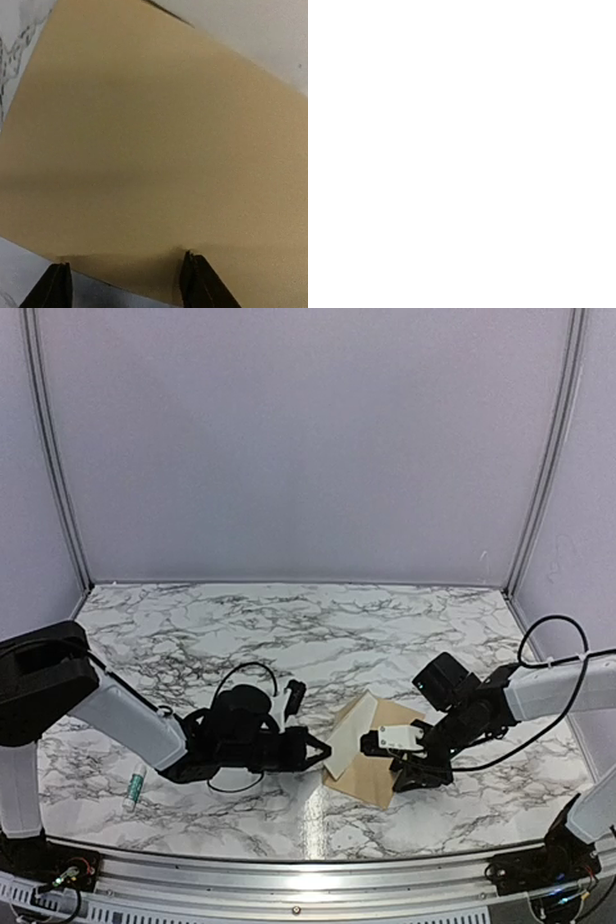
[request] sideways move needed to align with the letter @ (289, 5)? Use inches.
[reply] right 2.4 inches
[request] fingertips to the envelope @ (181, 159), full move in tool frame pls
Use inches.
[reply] right 0.7 inches, then up 1.4 inches, then forward 0.8 inches
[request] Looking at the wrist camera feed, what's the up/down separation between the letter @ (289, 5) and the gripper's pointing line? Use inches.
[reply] up 3.2 inches
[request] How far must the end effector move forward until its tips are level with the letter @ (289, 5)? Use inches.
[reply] 1.7 inches
